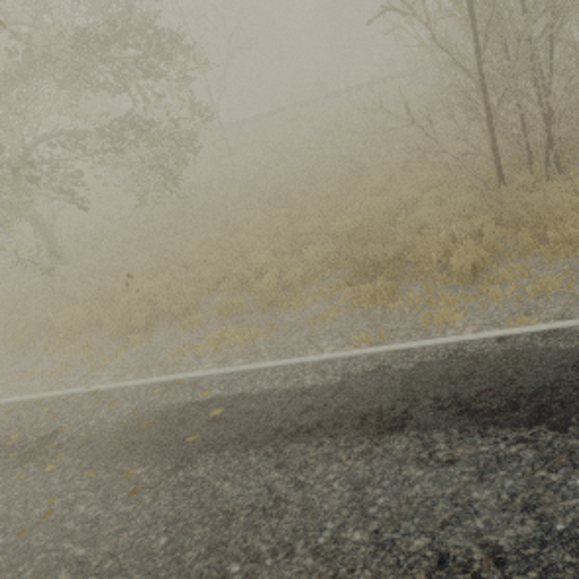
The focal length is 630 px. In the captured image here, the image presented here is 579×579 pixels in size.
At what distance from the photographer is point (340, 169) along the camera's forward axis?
714 inches

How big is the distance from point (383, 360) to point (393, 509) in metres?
2.61

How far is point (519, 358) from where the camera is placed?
6642mm

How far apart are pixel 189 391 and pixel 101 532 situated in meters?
2.52

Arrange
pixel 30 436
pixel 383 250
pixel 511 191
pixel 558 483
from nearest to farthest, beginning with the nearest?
pixel 558 483
pixel 30 436
pixel 383 250
pixel 511 191

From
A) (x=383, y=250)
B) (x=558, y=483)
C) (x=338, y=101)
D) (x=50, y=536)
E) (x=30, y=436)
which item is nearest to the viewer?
(x=558, y=483)

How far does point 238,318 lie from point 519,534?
712 centimetres

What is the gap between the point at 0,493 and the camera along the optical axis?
26.3 ft

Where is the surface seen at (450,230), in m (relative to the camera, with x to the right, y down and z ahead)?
(2.95, -1.08, 11.05)

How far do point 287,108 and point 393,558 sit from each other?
104 ft

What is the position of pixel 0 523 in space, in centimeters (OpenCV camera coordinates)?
(-303, 247, 741)

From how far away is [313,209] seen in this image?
580 inches

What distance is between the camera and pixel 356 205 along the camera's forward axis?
14.8m

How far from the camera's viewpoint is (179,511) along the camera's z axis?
639cm

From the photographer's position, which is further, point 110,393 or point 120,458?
point 110,393

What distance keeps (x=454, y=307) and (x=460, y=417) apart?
110 inches

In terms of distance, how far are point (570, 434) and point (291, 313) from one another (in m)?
5.81

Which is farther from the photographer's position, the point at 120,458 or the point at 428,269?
the point at 428,269

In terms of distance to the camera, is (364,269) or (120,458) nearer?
(120,458)

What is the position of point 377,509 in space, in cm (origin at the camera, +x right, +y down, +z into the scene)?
(77, 182, 537)

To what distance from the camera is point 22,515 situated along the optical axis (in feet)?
24.2

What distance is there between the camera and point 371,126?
23483 mm

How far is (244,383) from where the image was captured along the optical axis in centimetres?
845
